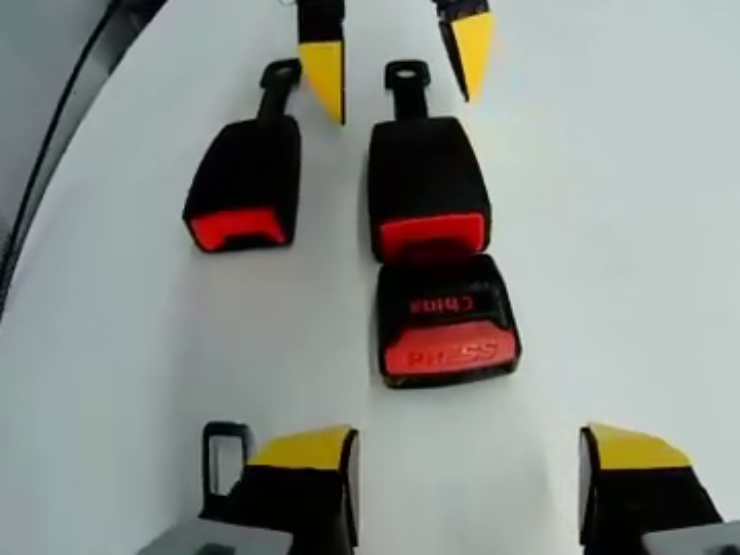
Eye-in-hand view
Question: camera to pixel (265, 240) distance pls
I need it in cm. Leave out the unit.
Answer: 20

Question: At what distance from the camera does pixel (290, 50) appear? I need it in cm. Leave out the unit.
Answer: 31

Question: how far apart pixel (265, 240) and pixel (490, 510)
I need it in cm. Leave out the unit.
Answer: 15

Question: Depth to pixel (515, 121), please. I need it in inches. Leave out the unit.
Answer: 9

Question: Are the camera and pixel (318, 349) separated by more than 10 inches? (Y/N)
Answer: N

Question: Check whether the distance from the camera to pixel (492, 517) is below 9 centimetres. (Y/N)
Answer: N

